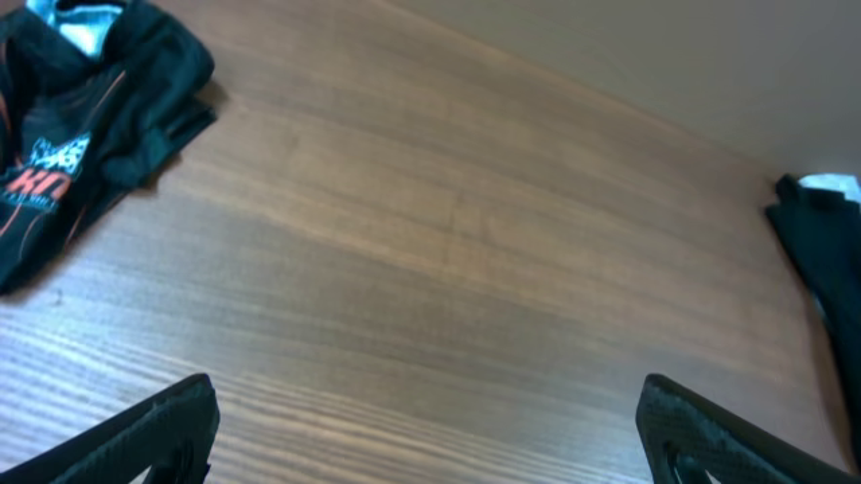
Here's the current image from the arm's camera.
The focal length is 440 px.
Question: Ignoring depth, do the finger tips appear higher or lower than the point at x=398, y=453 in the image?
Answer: higher

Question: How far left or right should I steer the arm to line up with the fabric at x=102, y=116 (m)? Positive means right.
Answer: -0.24

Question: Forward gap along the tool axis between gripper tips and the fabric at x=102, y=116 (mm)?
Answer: 250

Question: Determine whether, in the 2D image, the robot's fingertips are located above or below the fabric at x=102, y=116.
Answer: below

